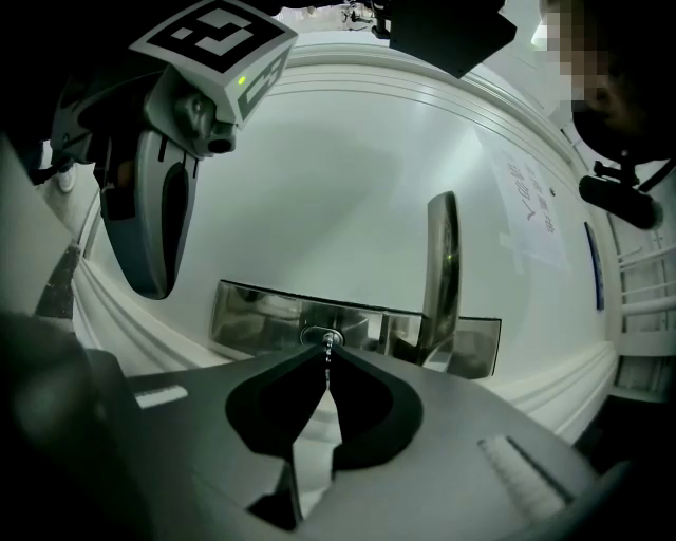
The depth of the surface at x=462, y=342 is 13.6 cm.
The depth of the round keyhole at x=320, y=338 is 13.4 cm.
The depth of the surface at x=332, y=157 is 19.3 cm.
The depth of the surface at x=227, y=253 is 17.1 cm.
